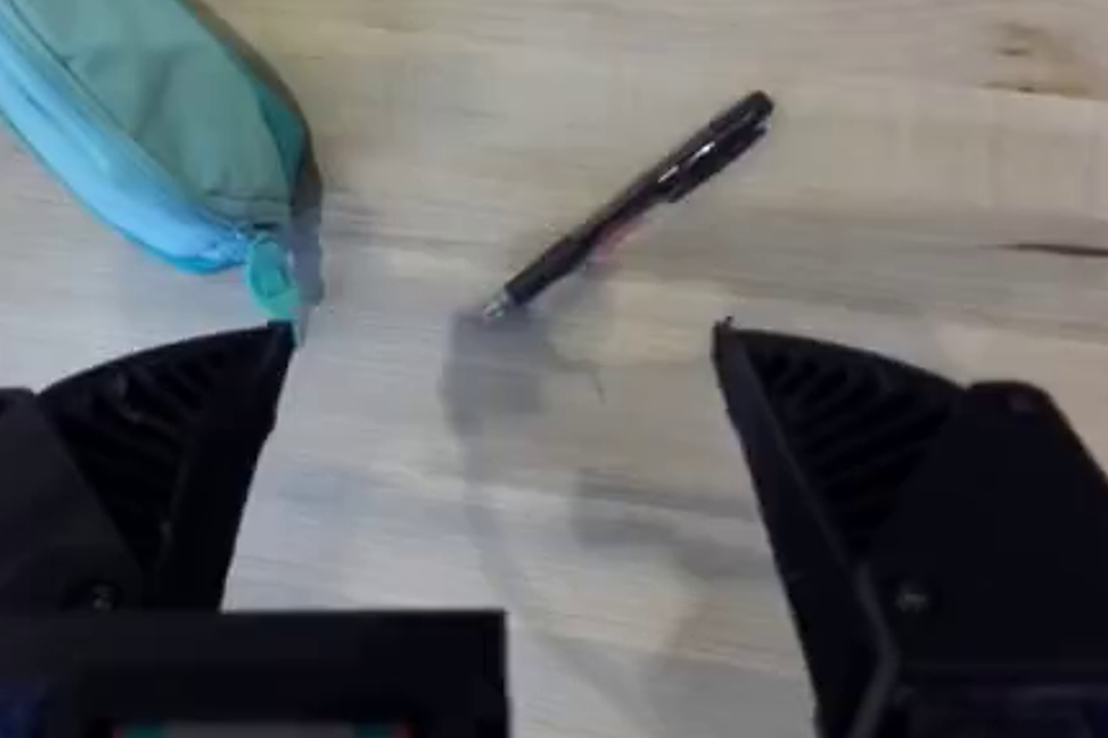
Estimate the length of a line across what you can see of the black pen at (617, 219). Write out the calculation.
Physical span ≈ 14.1 cm
Opposite edges: (486, 318), (772, 103)
Span in pixels = sqrt((772 - 486)^2 + (318 - 103)^2) = 358 px
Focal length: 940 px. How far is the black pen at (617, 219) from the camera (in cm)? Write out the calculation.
Distance from the camera = focal length * physical span / span in pixels = 940 * 14.1 / 358 = 37.0 cm
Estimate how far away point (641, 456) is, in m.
0.377
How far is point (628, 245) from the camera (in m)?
0.380
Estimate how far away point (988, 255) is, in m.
0.362
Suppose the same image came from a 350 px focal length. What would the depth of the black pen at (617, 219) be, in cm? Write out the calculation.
Distance from the camera = focal length * physical span / span in pixels = 350 * 14.1 / 358 = 13.8 cm
